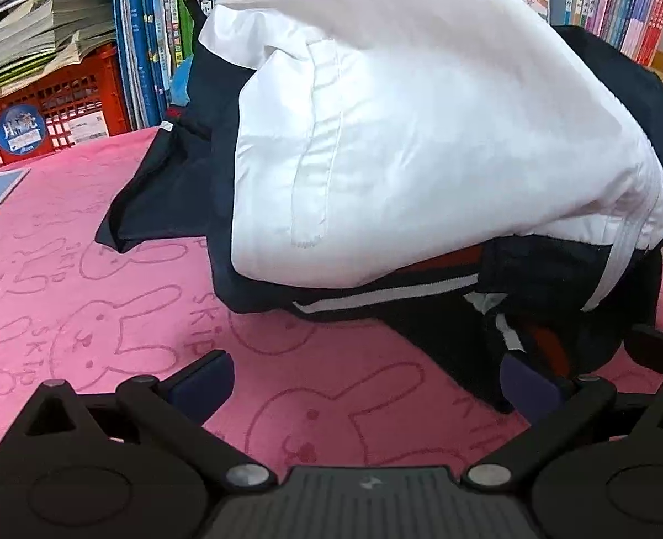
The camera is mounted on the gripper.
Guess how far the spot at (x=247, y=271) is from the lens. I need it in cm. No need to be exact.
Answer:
19
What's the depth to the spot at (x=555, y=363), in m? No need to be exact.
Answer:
0.19
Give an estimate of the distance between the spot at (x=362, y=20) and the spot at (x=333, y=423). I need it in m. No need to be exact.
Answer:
0.20
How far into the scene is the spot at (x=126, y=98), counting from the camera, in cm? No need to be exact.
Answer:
45
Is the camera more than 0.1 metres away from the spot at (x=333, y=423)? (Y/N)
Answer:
Y.
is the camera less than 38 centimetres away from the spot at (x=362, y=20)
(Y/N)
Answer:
Y.
